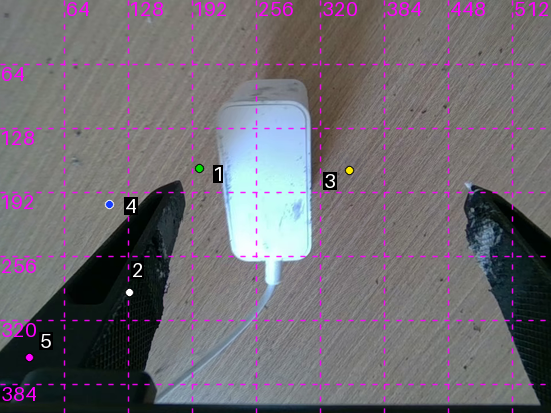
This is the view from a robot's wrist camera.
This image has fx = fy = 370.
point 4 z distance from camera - 19.4 centimetres
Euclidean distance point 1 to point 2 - 11.1 centimetres
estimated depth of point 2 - 8.1 centimetres
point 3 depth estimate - 18.0 centimetres
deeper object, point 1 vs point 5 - Point 1
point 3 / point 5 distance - 14.6 centimetres
